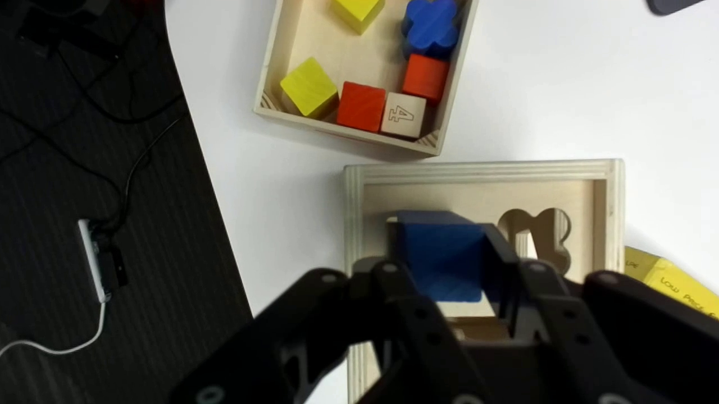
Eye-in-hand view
**Question:** the camera and the point at [235, 98] less than 25 centimeters apart?
**Answer:** No.

**Question:** How far away from the viewer does the point at [33, 56] sit? [centimetres] Round it.
**Answer:** I'd estimate 105 centimeters.

**Question:** Point to a dark blue block, then give the depth in centimetres.
**Answer:** [443, 260], 16 centimeters

